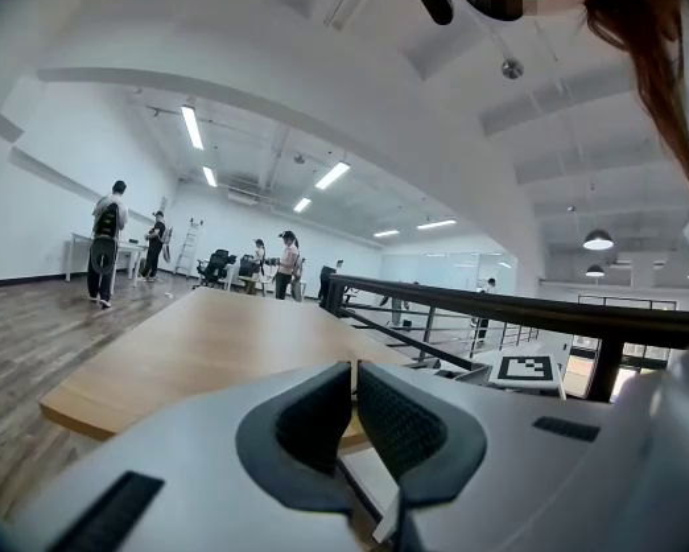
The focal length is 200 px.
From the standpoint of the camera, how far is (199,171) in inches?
183.26

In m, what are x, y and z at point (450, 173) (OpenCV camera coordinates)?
(1.348, -1.299, 2.159)

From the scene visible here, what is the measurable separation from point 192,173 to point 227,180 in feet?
3.561

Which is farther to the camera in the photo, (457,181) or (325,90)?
(457,181)

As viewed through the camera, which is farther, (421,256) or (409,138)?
(421,256)

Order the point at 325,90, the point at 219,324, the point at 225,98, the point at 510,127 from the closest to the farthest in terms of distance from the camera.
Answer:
the point at 219,324, the point at 225,98, the point at 325,90, the point at 510,127

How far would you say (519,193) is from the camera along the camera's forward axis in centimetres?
332.7

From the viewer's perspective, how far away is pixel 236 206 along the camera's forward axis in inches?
210.43

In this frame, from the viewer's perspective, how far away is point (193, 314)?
0.629 m

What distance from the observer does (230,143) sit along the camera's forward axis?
3.636 meters

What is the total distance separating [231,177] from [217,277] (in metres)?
3.003

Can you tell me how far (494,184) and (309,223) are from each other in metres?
4.938

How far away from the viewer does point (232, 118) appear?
281.6 centimetres

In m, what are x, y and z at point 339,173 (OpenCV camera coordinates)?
(-0.097, -1.875, 3.391)

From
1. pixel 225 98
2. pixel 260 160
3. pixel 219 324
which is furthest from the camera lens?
pixel 260 160

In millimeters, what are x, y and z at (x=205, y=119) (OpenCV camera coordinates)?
(-2676, -2904, 2718)

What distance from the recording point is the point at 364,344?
0.772 metres

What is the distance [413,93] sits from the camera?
174.0cm

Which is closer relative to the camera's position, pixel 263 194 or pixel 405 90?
pixel 405 90

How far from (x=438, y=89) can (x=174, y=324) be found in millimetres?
3527

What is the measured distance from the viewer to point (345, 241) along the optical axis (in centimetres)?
601.0

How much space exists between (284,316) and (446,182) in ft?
7.802

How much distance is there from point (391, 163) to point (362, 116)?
0.532 m
